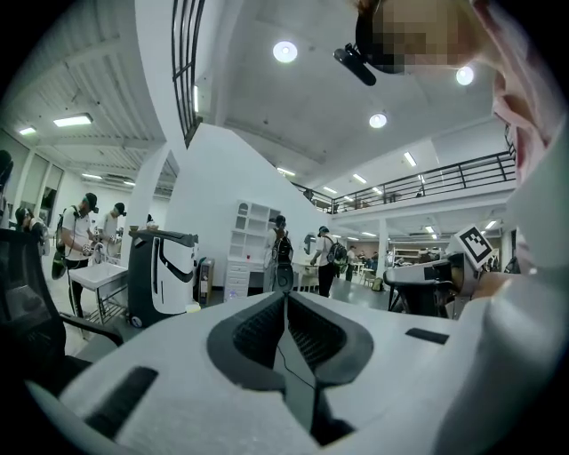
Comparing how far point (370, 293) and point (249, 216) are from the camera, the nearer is point (249, 216).
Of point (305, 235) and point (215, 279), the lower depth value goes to point (215, 279).
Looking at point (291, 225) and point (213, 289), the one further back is point (291, 225).
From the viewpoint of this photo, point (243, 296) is 2.10 metres away.
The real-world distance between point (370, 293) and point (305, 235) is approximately 2.56 metres.
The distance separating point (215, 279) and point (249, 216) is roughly 1.43 metres.
